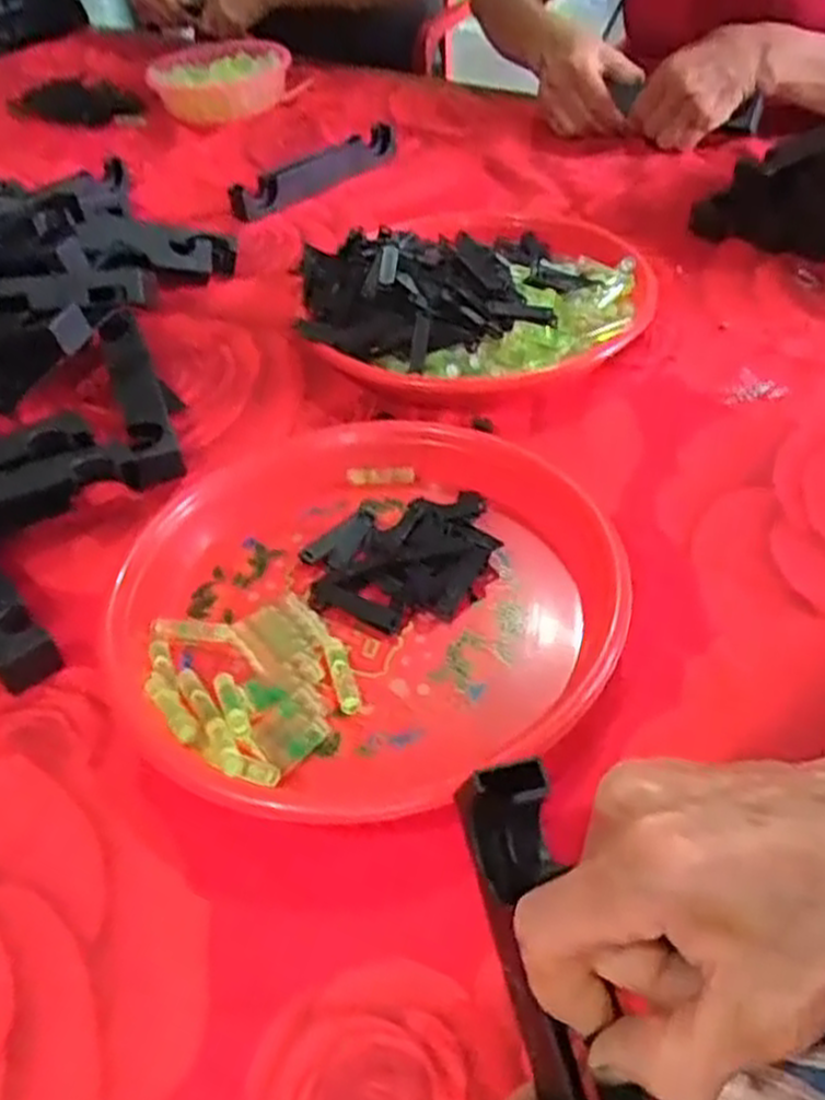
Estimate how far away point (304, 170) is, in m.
0.800
